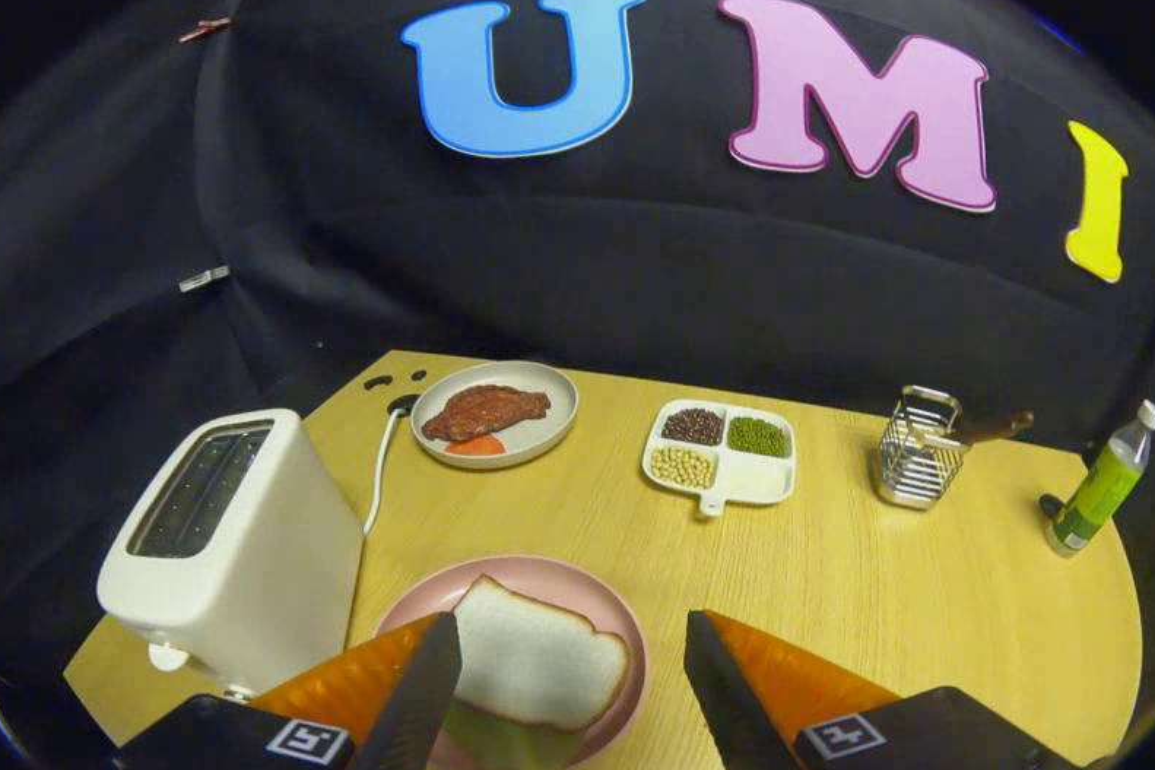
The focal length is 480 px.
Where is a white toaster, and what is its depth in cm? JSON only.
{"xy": [232, 560], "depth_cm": 20.8}
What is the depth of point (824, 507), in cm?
42.0
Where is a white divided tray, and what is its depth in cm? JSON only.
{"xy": [751, 475], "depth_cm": 44.7}
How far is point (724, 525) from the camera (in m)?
0.416
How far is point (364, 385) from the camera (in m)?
0.677
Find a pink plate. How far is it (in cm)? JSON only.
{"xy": [543, 577], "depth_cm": 36.6}
